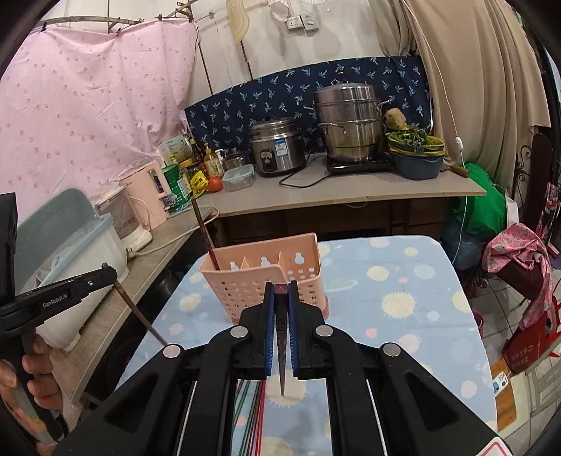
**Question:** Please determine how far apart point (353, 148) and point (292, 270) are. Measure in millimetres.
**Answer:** 630mm

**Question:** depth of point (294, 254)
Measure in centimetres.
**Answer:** 35.6cm

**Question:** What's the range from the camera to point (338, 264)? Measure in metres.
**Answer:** 0.470m

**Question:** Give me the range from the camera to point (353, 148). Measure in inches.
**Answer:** 30.7in

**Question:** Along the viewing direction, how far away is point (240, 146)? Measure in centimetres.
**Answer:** 126.7cm

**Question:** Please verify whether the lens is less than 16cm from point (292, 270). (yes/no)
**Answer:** no

